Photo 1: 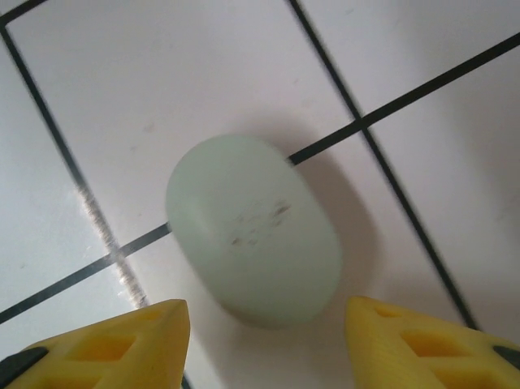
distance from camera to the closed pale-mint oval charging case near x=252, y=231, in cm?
Roughly 8.9 centimetres.
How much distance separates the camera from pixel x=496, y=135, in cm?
Roughly 10.9 centimetres.
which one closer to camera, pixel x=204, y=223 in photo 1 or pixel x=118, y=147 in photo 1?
Pixel x=204, y=223 in photo 1.
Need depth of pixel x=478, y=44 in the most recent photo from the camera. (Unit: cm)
Roughly 10.9 centimetres.
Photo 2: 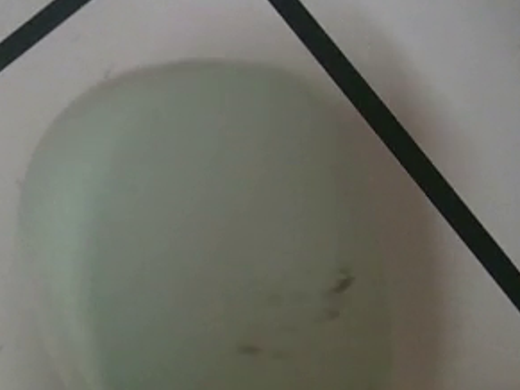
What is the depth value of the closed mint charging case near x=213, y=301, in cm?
Roughly 10.7 centimetres.
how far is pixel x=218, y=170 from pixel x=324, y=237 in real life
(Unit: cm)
Roughly 1.9 centimetres.
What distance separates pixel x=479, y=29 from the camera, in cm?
Roughly 12.0 centimetres.
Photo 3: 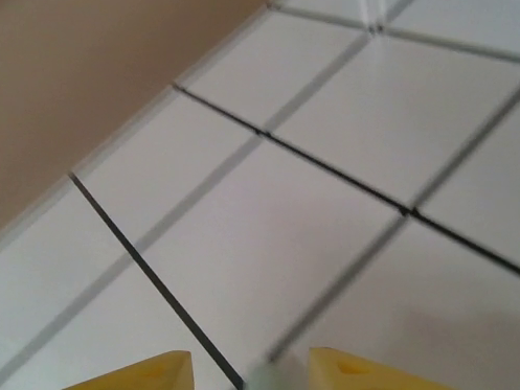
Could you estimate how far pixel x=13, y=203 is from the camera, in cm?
Roughly 29.8 centimetres.
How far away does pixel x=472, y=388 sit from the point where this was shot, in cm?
Roughly 13.1 centimetres.
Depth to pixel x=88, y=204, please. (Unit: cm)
Roughly 26.3 centimetres.
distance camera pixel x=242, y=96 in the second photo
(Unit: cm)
Roughly 11.4 centimetres.
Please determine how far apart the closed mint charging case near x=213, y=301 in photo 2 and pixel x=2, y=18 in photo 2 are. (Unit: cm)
Roughly 5.8 centimetres.
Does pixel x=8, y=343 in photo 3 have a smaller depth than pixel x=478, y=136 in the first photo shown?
No.
